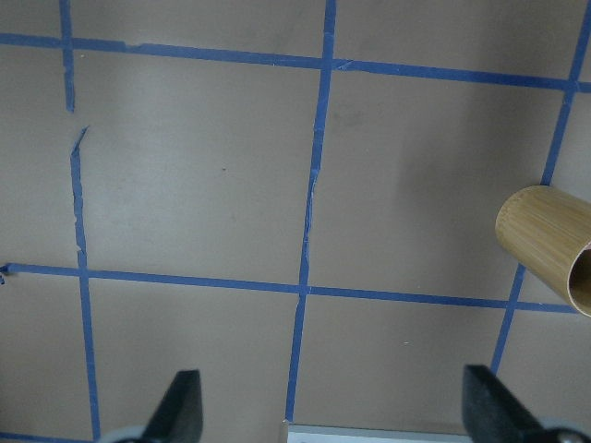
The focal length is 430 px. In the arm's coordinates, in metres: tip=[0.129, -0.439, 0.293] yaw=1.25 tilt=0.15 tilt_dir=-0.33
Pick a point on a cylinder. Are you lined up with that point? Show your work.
Cylinder: at (542, 226)
Going straight down, the gripper lands at: (310, 204)
Error right in the image: about 0.206 m
Error up in the image: about -0.008 m
Image right, in the arm's axes = (cos(yaw), sin(yaw)) = (cos(1.25), sin(1.25)) = (0.315, 0.949)
Image up, in the arm's axes = (-sin(yaw), cos(yaw)) = (-0.949, 0.315)
Move = error right * image right + error up * image up = 0.206 * (0.315, 0.949) + (-0.008) * (-0.949, 0.315) = (0.072, 0.193) m
New position = tip + move = (0.129, -0.439) + (0.072, 0.193) = (0.201, -0.246) m
Length of the move = sqrt(0.072^2 + 0.193^2) = 0.206 m
Lined up (within 0.02 m)? 0.206 >= 0.02, so no
